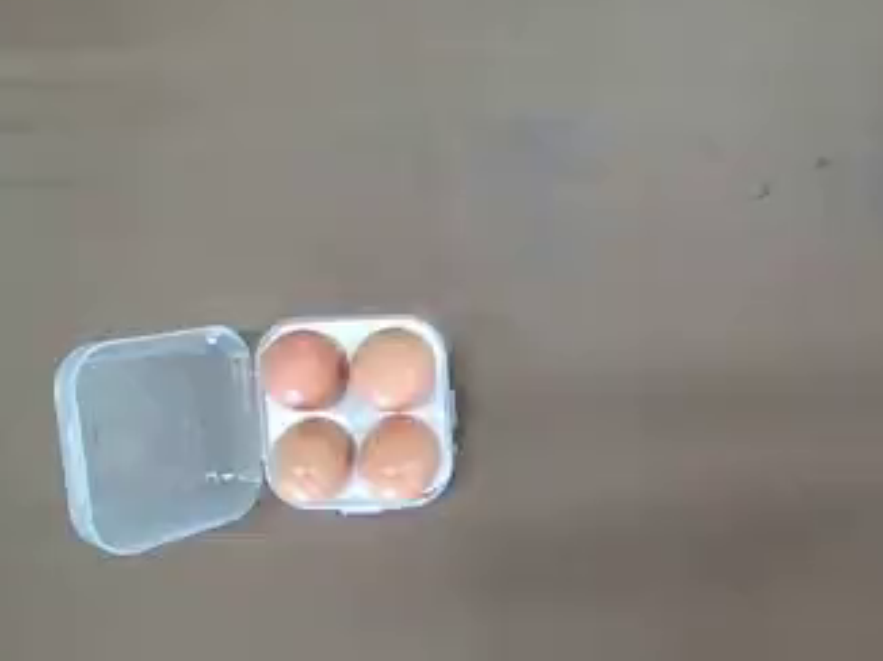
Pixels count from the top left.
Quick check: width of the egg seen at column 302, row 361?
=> Something like 1.6 inches.
